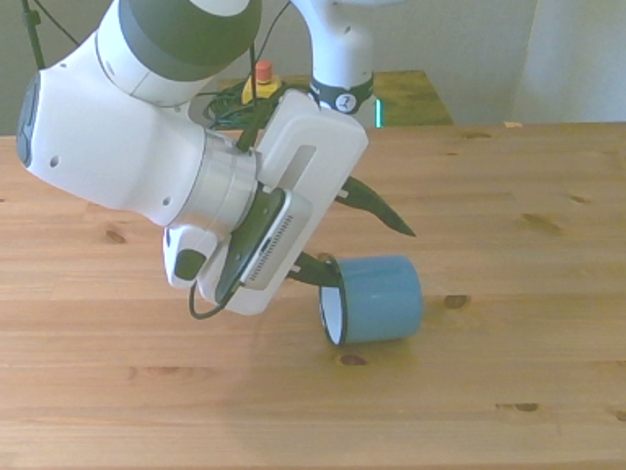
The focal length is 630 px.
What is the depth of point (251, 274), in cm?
55.1
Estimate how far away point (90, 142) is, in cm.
44.2
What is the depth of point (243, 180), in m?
0.49
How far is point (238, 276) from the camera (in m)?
0.55
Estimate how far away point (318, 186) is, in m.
0.52
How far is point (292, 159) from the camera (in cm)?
50.7
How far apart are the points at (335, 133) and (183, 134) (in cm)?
11.9
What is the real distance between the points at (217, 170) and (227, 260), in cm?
9.8
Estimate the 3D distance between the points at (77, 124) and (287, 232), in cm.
19.9
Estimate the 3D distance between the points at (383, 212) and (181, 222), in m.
0.18
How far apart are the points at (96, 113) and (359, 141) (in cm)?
20.6
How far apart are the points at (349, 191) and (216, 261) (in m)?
0.13
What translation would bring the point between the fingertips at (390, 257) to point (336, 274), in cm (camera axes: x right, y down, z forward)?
-5.3, 1.4, -1.7
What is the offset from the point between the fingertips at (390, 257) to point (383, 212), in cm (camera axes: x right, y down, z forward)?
-1.5, -4.4, -3.9
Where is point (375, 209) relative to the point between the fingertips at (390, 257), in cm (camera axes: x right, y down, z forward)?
-2.2, -4.7, -4.3
